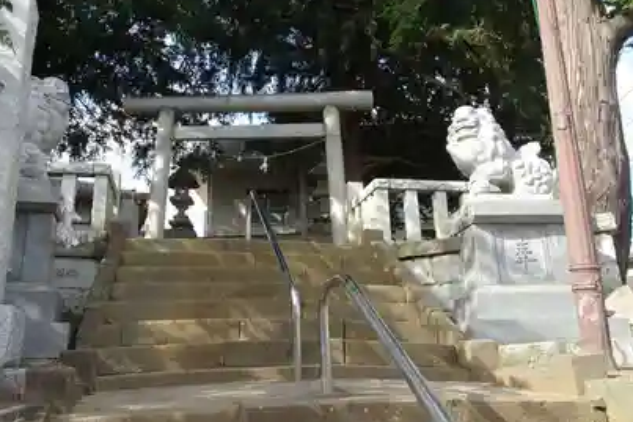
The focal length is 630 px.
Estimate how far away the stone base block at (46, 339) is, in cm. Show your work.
Opposite edges: (23, 339), (69, 339)
Physical span ≈ 29.0 cm
Span in pixels = 69 − 23 = 46 px
Distance = focal length × physical span / span in pixels = 630 × 29.0 / 46 = 397.2 cm
